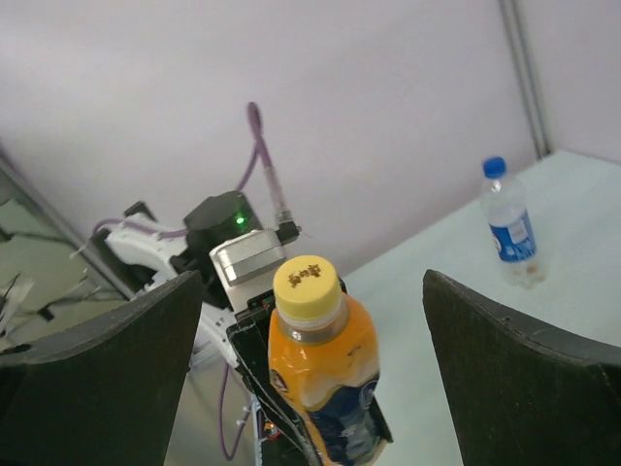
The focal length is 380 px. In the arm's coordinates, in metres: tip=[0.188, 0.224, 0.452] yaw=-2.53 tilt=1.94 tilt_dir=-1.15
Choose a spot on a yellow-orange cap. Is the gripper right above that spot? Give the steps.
Yellow-orange cap: at (307, 286)
Spot straight below the gripper: (325, 301)
Offset right in the picture ≈ -0.006 m
Offset up in the picture ≈ 0.007 m
Picture right, in the arm's axes = (cos(yaw), sin(yaw)) = (cos(-2.53), sin(-2.53)) = (-0.819, -0.574)
Picture up, in the arm's axes = (-sin(yaw), cos(yaw)) = (0.574, -0.819)
Move = offset right × picture right + offset up × picture up = -0.006 × (-0.819, -0.574) + 0.007 × (0.574, -0.819) = (0.009, -0.002) m
Goal = tip + move = (0.188, 0.224) + (0.009, -0.002) = (0.197, 0.222) m
Length of the move = √(0.009² + (-0.002)²) = 0.009 m
Lined up (within 0.02 m)? 0.009 < 0.02, so yes
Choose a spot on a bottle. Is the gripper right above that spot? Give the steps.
Bottle: at (322, 353)
Spot straight below the gripper: (325, 301)
Offset right in the picture ≈ -0.016 m
Offset up in the picture ≈ 0.005 m (measured parallel to the ground, though from here the point appears below the landing spot)
Picture right, in the arm's axes = (cos(yaw), sin(yaw)) = (cos(-2.53), sin(-2.53)) = (-0.819, -0.574)
Picture up, in the arm's axes = (-sin(yaw), cos(yaw)) = (0.574, -0.819)
Move = offset right × picture right + offset up × picture up = -0.016 × (-0.819, -0.574) + 0.005 × (0.574, -0.819) = (0.016, 0.005) m
Goal = tip + move = (0.188, 0.224) + (0.016, 0.005) = (0.204, 0.229) m
Length of the move = √(0.016² + 0.005²) = 0.017 m
Lined up (within 0.02 m)? 0.017 < 0.02, so yes
